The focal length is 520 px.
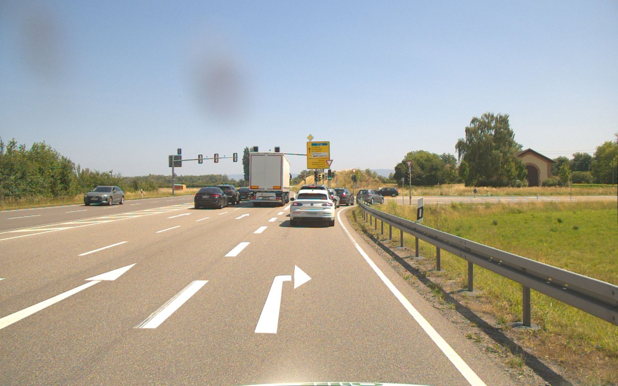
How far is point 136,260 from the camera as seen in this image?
1092 centimetres

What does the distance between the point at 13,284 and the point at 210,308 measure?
3.63 metres

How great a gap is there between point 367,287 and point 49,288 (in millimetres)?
4871

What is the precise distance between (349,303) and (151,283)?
10.9 feet

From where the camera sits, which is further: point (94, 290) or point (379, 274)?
point (379, 274)

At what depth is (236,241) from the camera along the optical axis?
14915mm

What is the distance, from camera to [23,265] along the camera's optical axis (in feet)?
33.1

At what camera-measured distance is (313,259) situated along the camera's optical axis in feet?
36.4

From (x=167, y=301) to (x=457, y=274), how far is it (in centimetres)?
509

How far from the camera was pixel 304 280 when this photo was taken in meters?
8.61

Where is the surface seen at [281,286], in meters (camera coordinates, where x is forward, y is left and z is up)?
(8.15, 0.51, -1.44)

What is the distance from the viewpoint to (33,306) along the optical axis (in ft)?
22.0

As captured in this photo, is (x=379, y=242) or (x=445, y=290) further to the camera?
(x=379, y=242)

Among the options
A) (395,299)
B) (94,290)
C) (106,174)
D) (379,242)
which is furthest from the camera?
(106,174)

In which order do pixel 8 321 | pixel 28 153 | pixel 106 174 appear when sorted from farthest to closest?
pixel 106 174 > pixel 28 153 > pixel 8 321

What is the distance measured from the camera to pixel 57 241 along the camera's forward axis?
14593 mm

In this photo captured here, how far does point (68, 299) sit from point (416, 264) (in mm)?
6617

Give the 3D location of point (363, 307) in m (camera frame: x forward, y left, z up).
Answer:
(6.80, -0.65, -1.47)

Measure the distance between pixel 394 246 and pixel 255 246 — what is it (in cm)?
376

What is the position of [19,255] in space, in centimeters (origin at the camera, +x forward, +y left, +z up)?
(1156, 655, -139)

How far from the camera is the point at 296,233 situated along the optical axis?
1779cm

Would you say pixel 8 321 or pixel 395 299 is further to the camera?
pixel 395 299

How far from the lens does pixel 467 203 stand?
201 ft
